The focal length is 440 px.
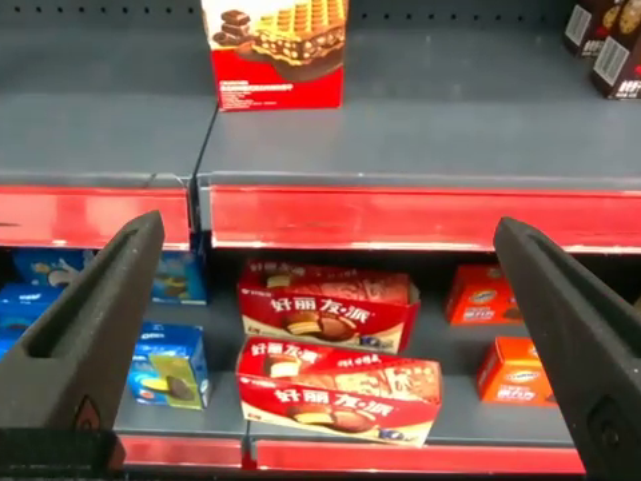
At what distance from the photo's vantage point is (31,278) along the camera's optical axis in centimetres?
61.2

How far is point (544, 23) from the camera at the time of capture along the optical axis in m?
0.465

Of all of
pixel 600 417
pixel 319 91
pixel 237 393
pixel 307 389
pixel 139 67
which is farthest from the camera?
pixel 237 393

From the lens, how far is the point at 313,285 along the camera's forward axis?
1.943ft

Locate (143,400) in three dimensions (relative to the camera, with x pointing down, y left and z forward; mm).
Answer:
(216, 240, 573)

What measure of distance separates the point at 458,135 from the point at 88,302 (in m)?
0.287

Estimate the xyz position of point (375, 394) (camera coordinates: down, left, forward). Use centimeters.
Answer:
(17.2, -6.0, 48.7)

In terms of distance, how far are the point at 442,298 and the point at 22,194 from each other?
23.86 inches

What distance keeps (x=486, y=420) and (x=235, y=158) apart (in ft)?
1.610

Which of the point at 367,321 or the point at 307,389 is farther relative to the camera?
the point at 367,321

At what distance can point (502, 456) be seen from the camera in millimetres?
564

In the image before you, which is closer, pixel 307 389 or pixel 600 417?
pixel 600 417

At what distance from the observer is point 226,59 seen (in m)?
0.310

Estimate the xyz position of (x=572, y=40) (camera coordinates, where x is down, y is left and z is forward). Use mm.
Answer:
(-190, -239, 421)

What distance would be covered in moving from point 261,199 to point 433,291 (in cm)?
51.0

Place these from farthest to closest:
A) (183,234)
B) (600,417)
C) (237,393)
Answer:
1. (237,393)
2. (183,234)
3. (600,417)

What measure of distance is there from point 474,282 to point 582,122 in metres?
0.333

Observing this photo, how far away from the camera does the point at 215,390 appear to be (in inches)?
23.31

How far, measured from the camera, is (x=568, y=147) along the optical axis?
1.018 ft

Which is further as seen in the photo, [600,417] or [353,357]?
[353,357]

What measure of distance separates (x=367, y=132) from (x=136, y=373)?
417 mm

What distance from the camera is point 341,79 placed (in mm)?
327

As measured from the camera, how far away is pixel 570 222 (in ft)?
0.957
